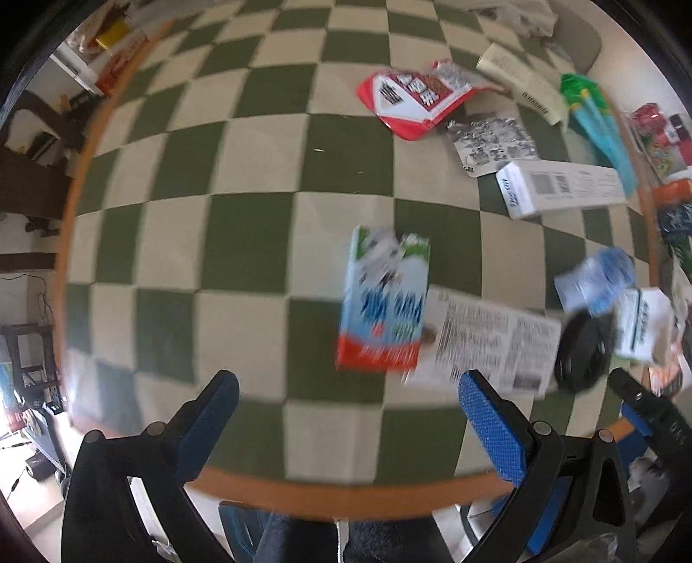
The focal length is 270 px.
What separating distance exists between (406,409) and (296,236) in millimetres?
157

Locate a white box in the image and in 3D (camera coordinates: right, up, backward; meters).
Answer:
(562, 186), at (0.204, 0.102, -0.176)

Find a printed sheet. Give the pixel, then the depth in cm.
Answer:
[488,342], 19.6 cm

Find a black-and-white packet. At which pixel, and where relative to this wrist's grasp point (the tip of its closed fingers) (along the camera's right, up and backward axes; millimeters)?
[493, 139], offset (141, 186, -68)

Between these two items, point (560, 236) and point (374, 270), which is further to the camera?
point (560, 236)

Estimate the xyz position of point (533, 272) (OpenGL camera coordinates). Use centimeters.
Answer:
(16.9, 2.0, -20.0)

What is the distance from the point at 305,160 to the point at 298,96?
0.076 meters

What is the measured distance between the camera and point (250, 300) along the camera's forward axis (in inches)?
7.35

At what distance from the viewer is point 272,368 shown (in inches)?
7.35

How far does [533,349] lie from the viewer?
0.651 ft

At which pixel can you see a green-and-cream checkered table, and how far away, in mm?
(259, 243), 188 mm

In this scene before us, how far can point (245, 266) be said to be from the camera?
0.613 ft

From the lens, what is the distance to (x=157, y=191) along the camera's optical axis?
0.183 meters

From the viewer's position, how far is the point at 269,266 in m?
0.188

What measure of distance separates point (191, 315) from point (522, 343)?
282 mm

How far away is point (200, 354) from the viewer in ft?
0.602

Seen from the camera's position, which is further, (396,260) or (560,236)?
(560,236)

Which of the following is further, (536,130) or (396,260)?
(536,130)

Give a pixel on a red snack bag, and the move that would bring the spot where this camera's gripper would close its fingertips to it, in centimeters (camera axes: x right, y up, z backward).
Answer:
(411,100), offset (5.4, 20.2, -4.9)

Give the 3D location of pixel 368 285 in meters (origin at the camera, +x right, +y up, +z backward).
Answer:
(0.012, 0.006, -0.168)

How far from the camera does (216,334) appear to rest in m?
0.185

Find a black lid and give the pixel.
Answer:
(581,351)

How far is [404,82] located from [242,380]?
0.288m
